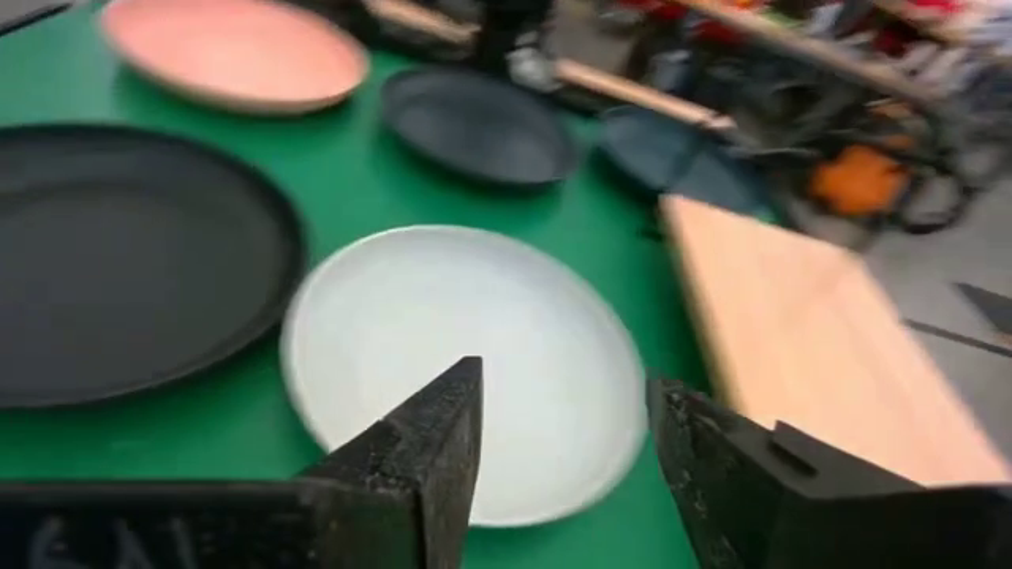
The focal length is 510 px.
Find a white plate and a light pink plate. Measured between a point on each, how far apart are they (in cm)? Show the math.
White plate: pixel (434, 293), depth ≈ 32.1 cm
Light pink plate: pixel (250, 56), depth ≈ 44.5 cm
Difference in the image plane ≈ 27.3 cm
Depth difference = 44.5 − 32.1 = 12.4 cm
Total distance = √(difference in the image plane² + depth difference²) = √(27.3² + 12.4²) = 30.0 cm
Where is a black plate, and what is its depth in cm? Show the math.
Position in the image: (479, 125)
Opposite edges: (383, 91), (578, 162)
Size in pixels = √((578 − 383)² + (162 − 91)²) = 208 px
Actual size ≈ 18.6 cm
Depth = focal length × actual size ÷ size in pixels = 510 × 18.6 ÷ 208 = 45.6 cm
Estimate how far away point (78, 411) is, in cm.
21.2
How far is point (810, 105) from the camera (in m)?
3.181
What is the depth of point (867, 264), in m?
2.528
